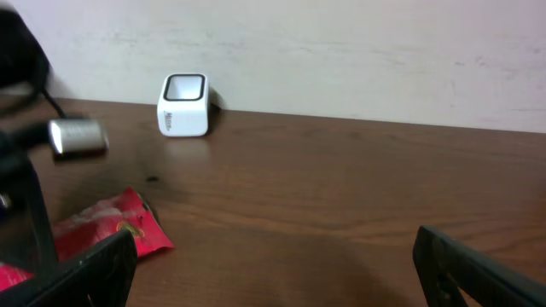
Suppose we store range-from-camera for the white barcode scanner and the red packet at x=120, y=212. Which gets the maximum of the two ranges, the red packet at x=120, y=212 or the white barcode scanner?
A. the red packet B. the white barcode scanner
B.

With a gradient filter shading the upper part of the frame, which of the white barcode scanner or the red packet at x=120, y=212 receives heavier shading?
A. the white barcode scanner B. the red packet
A.

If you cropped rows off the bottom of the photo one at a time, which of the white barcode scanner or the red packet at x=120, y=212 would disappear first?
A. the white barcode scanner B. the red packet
B.

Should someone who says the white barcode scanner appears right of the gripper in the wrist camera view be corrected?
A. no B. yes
B.

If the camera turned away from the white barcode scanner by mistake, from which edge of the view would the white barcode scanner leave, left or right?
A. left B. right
A.

